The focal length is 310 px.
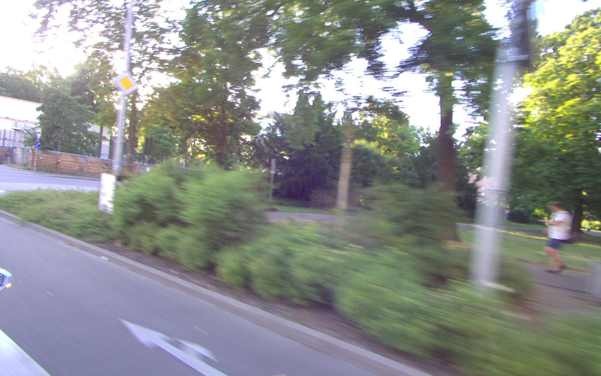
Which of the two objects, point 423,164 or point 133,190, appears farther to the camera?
point 423,164

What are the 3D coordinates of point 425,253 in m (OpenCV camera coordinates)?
(2.15, 0.95, 5.39)

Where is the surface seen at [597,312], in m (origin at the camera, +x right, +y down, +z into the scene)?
(4.86, 1.83, 5.07)

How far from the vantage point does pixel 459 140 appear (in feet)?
34.9

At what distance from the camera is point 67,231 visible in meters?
6.41

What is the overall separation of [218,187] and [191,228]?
1160 mm

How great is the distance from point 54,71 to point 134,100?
214 centimetres

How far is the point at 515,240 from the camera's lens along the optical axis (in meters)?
19.2

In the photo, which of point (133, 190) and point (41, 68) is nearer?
point (133, 190)

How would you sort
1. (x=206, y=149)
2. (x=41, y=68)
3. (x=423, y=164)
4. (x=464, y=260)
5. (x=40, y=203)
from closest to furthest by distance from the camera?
(x=464, y=260)
(x=40, y=203)
(x=41, y=68)
(x=206, y=149)
(x=423, y=164)

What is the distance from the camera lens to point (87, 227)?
6.45 meters

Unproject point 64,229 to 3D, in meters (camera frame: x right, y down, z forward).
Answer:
(-5.03, 0.66, 6.55)

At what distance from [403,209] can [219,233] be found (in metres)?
3.56

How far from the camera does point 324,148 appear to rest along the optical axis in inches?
908

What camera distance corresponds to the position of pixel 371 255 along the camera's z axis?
4.86 meters

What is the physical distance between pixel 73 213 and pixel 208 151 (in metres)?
13.8

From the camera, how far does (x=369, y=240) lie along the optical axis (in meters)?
5.60

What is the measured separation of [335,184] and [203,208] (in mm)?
19251

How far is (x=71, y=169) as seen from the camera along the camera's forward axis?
32769 millimetres

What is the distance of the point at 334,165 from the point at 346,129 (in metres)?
20.0

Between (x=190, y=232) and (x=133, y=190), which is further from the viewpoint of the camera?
(x=133, y=190)

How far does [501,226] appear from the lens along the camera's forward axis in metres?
4.05

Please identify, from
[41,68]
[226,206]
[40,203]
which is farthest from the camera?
[41,68]
